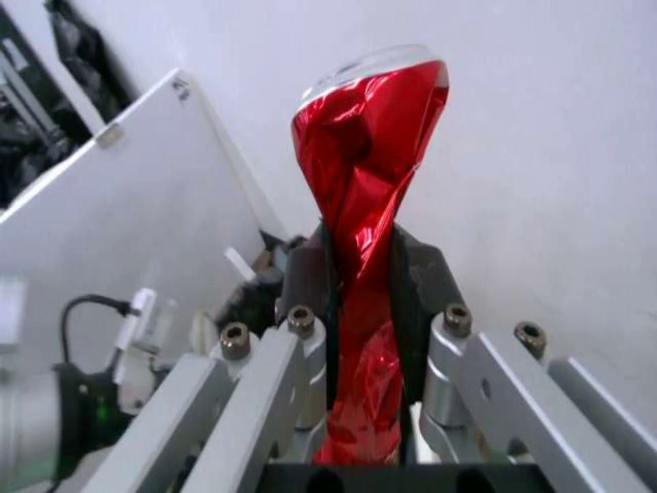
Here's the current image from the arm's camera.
Input: Tell me if point <499, 200> is nearer to the camera than 70cm.
Output: Yes
Input: How far does point <325, 183> lie from the point of view of this shot? Measure in cm.
Output: 10.1
Input: How far is point <21, 217> from point <499, 200>? Measure in cm.
Output: 71.1
Input: Measure how far point <614, 244> and point <317, 331> are from each other. Measure in cm.
Output: 36.9
Input: Measured from the camera, is point <21, 217> farther than point <566, 85>?
Output: Yes
Input: What's the depth to point <317, 331>? Measure in cm.
Output: 8.3
